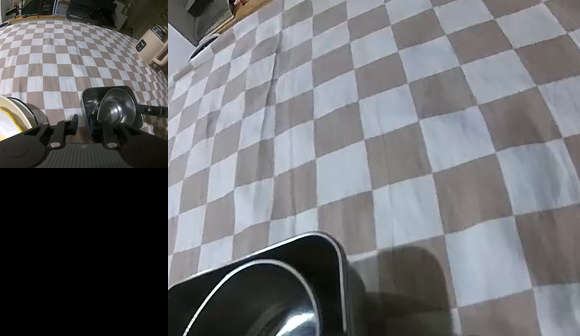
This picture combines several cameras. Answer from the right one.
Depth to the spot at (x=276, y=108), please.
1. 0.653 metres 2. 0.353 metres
2. 0.353 metres
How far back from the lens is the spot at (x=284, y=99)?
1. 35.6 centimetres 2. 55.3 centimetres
1. 35.6 centimetres
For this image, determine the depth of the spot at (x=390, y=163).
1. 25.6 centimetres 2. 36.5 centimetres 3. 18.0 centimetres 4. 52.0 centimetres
1. 25.6 centimetres
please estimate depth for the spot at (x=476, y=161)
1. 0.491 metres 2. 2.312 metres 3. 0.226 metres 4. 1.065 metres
3. 0.226 metres
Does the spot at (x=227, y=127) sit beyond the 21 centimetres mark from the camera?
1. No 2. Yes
2. Yes
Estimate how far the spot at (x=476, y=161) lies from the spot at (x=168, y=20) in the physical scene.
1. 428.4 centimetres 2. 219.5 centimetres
2. 219.5 centimetres
